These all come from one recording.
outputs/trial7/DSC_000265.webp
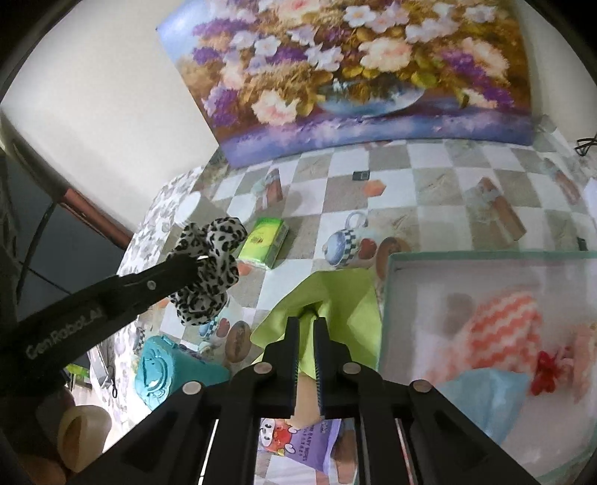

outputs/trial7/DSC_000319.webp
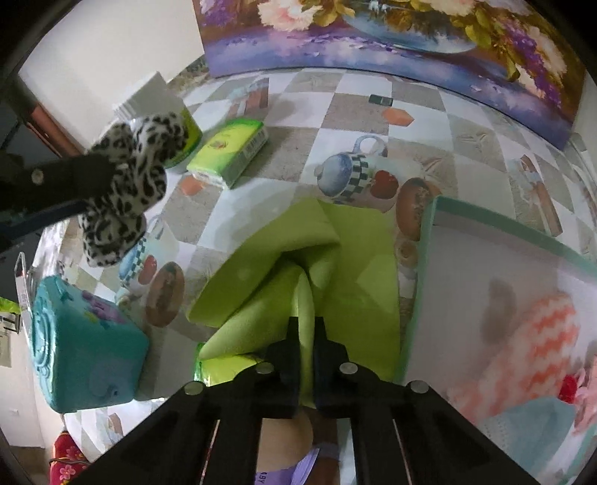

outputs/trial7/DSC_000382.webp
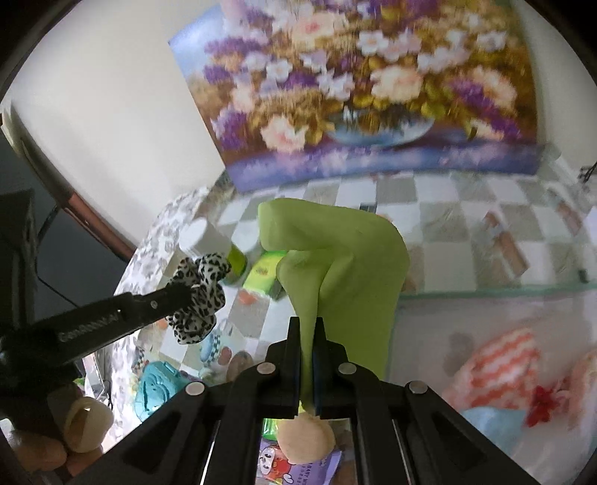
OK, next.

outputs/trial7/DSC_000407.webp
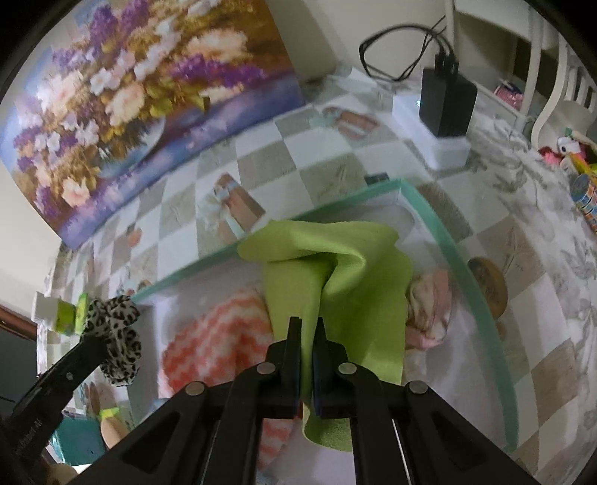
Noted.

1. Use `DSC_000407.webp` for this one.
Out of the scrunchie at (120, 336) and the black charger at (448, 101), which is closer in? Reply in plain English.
Of the scrunchie at (120, 336) and the black charger at (448, 101), the shallower in depth is the scrunchie.
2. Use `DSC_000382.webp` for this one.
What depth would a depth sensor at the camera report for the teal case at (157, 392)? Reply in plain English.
Relative to the camera, the teal case at (157, 392) sits at a depth of 16.7 centimeters.
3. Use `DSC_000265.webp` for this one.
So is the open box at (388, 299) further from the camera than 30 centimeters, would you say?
nope
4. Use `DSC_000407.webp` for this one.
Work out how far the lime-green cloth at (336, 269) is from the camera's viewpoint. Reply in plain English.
From where the picture was taken, the lime-green cloth at (336, 269) is about 12.3 centimeters away.
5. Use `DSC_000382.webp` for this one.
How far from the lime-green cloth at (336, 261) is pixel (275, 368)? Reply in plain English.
The actual distance between pixel (275, 368) and the lime-green cloth at (336, 261) is close to 5.9 centimeters.
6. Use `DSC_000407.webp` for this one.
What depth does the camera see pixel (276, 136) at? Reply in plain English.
Measured from the camera, pixel (276, 136) is 26.2 centimeters away.
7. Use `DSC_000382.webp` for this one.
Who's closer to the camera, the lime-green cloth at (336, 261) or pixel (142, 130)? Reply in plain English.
Out of the lime-green cloth at (336, 261) and pixel (142, 130), closest to the camera is the lime-green cloth at (336, 261).
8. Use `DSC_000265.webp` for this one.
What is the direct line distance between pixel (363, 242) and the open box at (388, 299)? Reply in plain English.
From pixel (363, 242) to the open box at (388, 299) it is 8.3 centimeters.
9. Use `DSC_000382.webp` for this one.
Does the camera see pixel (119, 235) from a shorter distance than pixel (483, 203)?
nope
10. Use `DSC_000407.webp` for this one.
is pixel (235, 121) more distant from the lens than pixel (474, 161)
yep
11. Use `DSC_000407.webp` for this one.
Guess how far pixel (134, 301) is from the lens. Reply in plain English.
Looking through the camera, pixel (134, 301) is about 18.7 centimeters away.
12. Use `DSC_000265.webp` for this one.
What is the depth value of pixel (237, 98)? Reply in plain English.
The range from the camera to pixel (237, 98) is 31.9 centimeters.
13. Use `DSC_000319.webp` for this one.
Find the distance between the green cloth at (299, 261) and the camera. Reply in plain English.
Measured from the camera, the green cloth at (299, 261) is 12.4 centimeters away.
